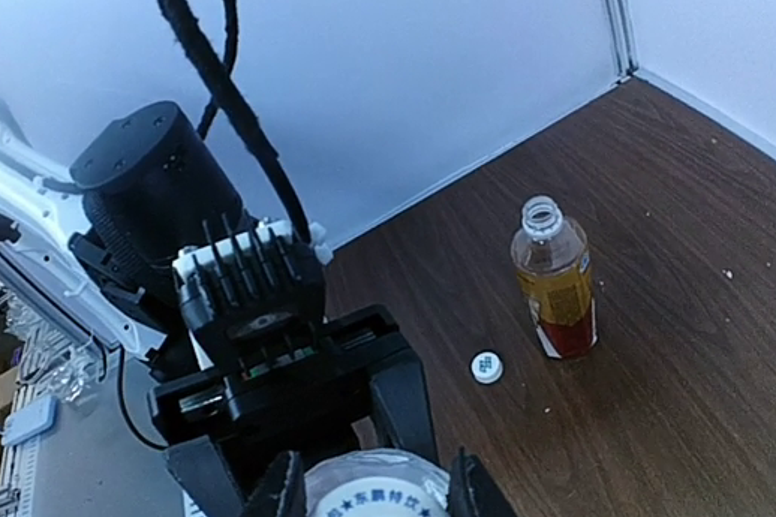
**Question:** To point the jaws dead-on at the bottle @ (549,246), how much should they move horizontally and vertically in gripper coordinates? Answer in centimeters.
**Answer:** To line the gripper up with the bottle @ (549,246) in its own frame, it should move 13.7 centimeters to the right and 8.9 centimeters down.

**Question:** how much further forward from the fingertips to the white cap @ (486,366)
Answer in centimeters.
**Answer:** Around 32.0 centimeters to go.

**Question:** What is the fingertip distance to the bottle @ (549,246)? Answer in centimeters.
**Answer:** My estimate: 31.6 centimeters.

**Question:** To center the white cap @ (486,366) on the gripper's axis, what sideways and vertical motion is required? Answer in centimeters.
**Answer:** You'd move 11.5 centimeters to the right and 25.2 centimeters down.

